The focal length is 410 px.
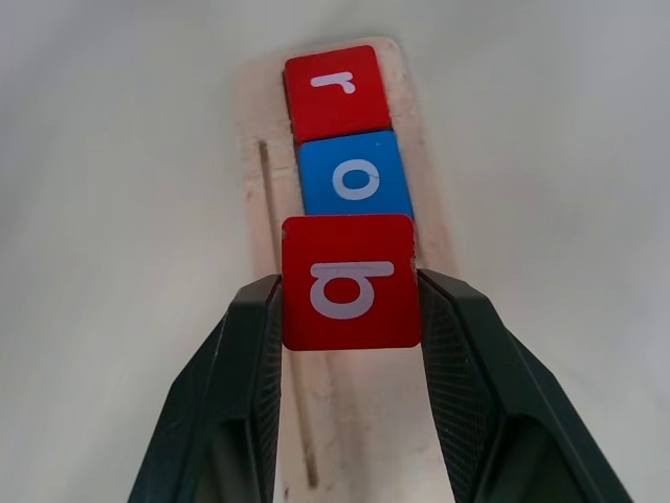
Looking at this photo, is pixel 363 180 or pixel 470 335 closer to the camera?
pixel 470 335

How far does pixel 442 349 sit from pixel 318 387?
0.176 feet

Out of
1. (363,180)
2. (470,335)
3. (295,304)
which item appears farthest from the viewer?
(363,180)

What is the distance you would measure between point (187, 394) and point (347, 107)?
4.27 inches

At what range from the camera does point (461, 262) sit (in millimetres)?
131

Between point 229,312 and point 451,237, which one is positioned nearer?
point 229,312

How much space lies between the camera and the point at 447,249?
13.3 cm

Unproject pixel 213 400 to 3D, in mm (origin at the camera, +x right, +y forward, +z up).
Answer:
(-17, 61, -22)

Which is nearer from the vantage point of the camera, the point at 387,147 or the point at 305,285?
the point at 305,285

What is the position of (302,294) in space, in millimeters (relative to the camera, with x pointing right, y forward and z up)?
(-6, 97, -10)

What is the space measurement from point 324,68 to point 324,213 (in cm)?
5.4

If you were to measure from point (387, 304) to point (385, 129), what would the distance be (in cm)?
6.8

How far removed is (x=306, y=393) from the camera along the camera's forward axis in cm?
12.0

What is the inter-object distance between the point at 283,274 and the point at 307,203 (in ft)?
0.131

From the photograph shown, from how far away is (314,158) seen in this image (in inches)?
5.35

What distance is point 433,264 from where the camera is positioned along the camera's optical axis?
132mm

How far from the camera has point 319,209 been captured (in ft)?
0.430

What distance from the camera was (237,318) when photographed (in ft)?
0.241

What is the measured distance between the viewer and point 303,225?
0.330ft

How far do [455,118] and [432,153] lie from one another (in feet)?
0.049

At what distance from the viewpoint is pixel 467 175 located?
5.36 inches

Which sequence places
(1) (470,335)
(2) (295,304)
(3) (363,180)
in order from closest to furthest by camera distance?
(1) (470,335), (2) (295,304), (3) (363,180)

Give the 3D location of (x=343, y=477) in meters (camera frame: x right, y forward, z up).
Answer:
(0.004, 0.116, -0.064)
